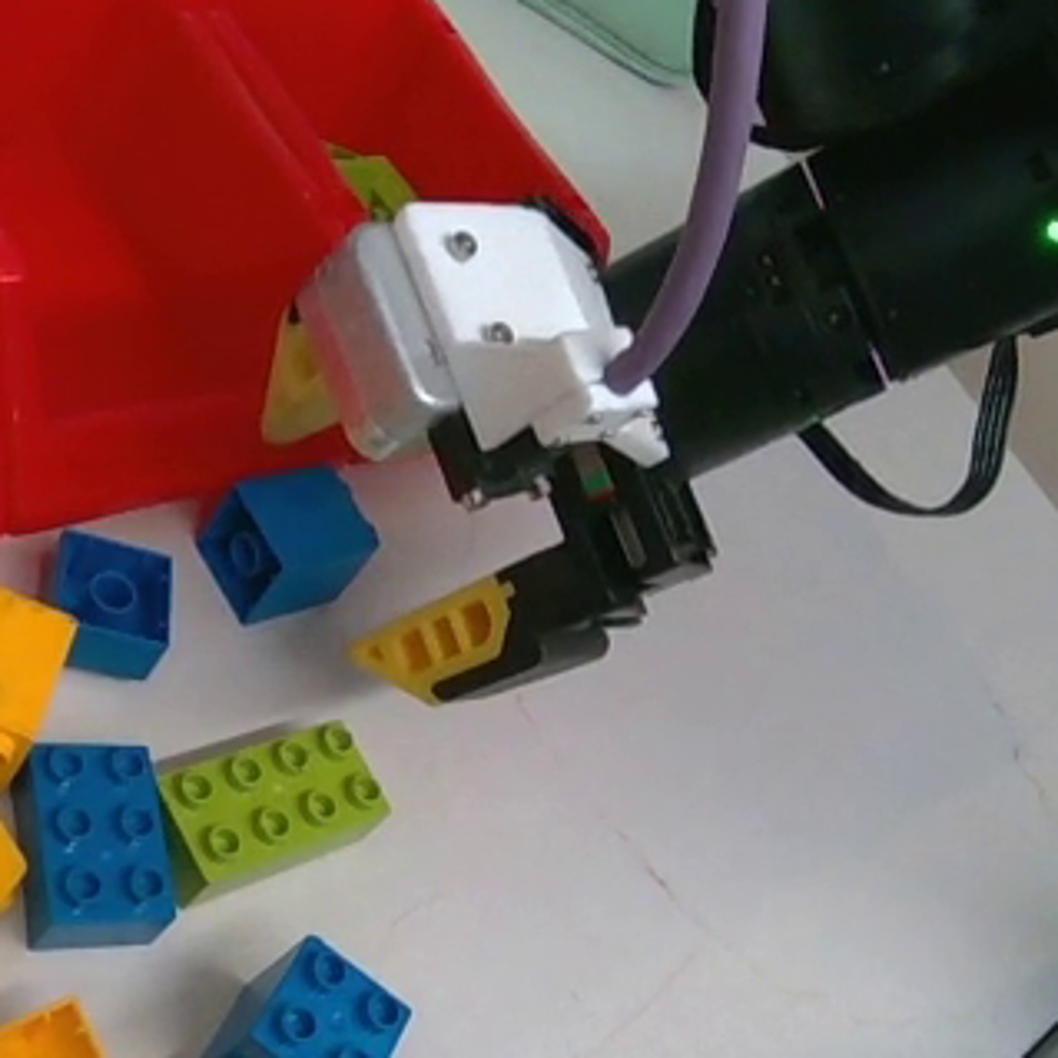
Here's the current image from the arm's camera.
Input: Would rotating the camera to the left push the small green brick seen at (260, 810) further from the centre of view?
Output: No
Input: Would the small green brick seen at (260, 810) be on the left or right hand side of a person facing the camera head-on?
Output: Right
